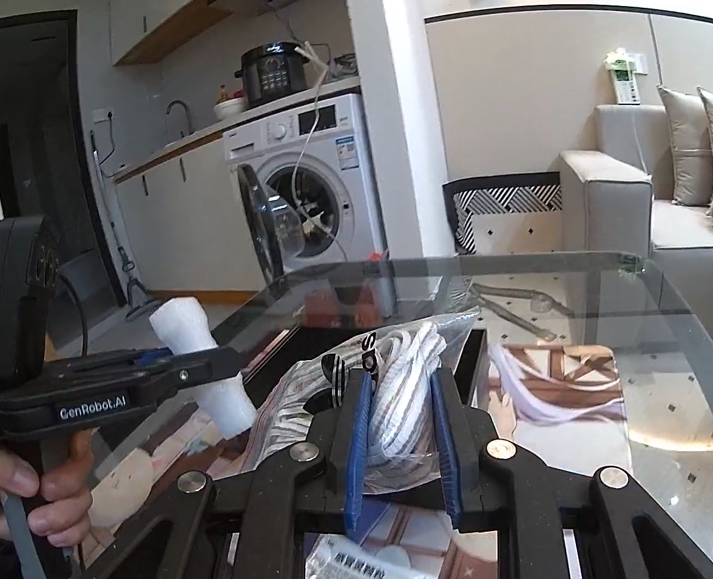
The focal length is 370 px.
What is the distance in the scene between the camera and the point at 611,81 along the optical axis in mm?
1089

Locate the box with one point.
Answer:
(477, 355)

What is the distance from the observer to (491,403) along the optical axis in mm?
292

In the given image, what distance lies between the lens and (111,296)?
2.292 m

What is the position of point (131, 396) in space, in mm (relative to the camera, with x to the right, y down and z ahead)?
(-103, 47, 140)

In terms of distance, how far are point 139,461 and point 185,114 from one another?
7.893 feet

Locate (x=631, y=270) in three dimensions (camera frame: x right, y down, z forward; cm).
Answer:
(42.4, -3.1, 46.1)

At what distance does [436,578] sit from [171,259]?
2.171m

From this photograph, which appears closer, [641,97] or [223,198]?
[641,97]

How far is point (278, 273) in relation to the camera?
1123 millimetres

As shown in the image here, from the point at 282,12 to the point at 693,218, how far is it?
2.107m

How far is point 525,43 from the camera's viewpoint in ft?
3.952

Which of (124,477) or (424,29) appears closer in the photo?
(124,477)

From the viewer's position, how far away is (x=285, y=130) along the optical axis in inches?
48.15

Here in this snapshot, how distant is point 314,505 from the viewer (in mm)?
65

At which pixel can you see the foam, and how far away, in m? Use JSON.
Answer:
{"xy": [185, 322], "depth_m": 0.206}

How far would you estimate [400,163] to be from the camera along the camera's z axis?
1.162m

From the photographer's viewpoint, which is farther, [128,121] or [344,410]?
[128,121]

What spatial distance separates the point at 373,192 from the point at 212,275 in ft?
3.519
